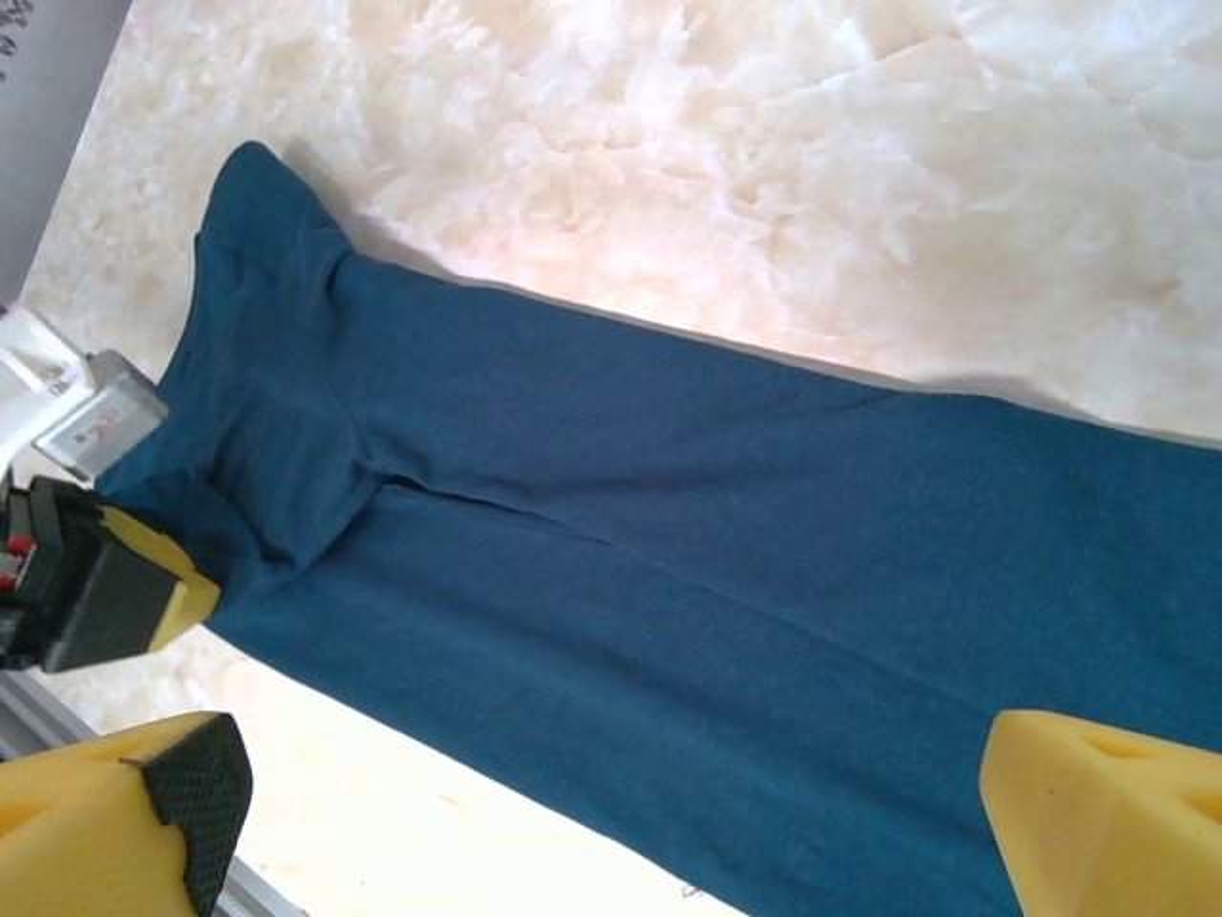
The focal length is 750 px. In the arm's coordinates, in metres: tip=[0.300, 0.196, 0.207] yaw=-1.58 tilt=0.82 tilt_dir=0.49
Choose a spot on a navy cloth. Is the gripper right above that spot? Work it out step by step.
Navy cloth: at (722, 600)
Spot straight below the gripper: (862, 689)
Offset right in the picture ≈ -0.048 m
Offset up in the picture ≈ 0.032 m
Picture right, in the arm's axes = (cos(yaw), sin(yaw)) = (cos(-1.58), sin(-1.58)) = (-0.009, -1.000)
Picture up, in the arm's axes = (-sin(yaw), cos(yaw)) = (1.000, -0.009)
Move = offset right · picture right + offset up · picture up = -0.048 · (-0.009, -1.000) + 0.032 · (1.000, -0.009) = (0.032, 0.048) m
New position = tip + move = (0.300, 0.196) + (0.032, 0.048) = (0.332, 0.244) m
Distance to move = √(0.032² + 0.048²) = 0.058 m
Lined up (within 0.02 m)? 0.058 ≥ 0.02, so no
